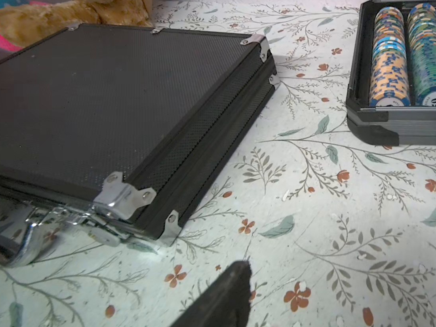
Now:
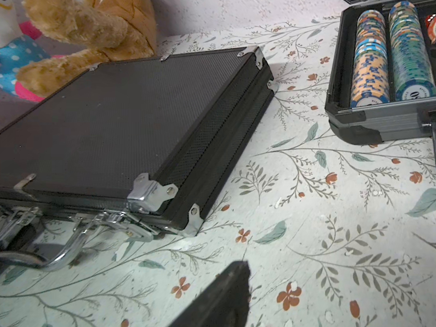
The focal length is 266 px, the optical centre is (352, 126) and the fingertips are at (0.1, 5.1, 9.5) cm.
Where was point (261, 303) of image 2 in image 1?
[267, 302]
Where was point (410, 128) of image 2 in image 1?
[431, 134]
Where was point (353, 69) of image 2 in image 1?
[373, 65]
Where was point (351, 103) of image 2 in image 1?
[370, 101]
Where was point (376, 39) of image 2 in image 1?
[397, 38]
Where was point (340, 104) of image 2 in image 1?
[361, 101]
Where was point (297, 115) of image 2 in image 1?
[307, 105]
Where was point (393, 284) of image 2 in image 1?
[408, 293]
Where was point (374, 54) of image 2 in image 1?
[396, 53]
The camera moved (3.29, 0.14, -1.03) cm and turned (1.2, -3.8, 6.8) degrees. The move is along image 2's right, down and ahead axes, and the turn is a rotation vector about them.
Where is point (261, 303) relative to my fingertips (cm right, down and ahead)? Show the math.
Same point in image 1: (267, 302)
Lens distortion: small
Without the rotation = (267, 302) rotated by (-1.2, 3.8, -6.8) degrees = (306, 315)
Disparity in x = 306 − 261 = 45 px
Pixels from centre = 306 − 352 = -46 px
Depth = (focal length × move right − pixels from centre × move ahead) ÷ disparity = (266 × 3.29 − (-46) × (-1.03)) ÷ 45 = (875.14 − 47.38) ÷ 45 = 827.76 ÷ 45 = 18.4 cm
Right of the camera ≈ -6.3 cm
Down from the camera ≈ 11.4 cm
Offset = (right, down, depth) − fingertips = (-6.3, 11.4, 18.4) − (0.1, 5.1, 9.5) = (-6.4, 6.3, 8.9) cm
Between the fingers? no
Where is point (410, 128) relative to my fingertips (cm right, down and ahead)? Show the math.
Same point in image 1: (431, 134)
Lens distortion: small
Without the rotation = (431, 134) rotated by (-1.2, 3.8, -6.8) degrees = (451, 129)
Disparity in x = 451 − 410 = 41 px
Pixels from centre = 451 − 352 = 99 px
Depth = (focal length × move right − pixels from centre × move ahead) ÷ disparity = (266 × 3.29 − 99 × (-1.03)) ÷ 41 = (875.14 − (-101.97)) ÷ 41 = 977.11 ÷ 41 = 23.8 cm
Right of the camera = (x − centre x) × depth ÷ focal length = (410 − 352) × 23.8 ÷ 266 = 5.2 cm
Down from the camera = (y − centre y) × depth ÷ focal length = (128 − 126) × 23.8 ÷ 266 = 0.2 cm
Offset = (right, down, depth) − fingertips = (5.2, 0.2, 23.8) − (0.1, 5.1, 9.5) = (5.1, -4.9, 14.3) cm
Between the fingers? no
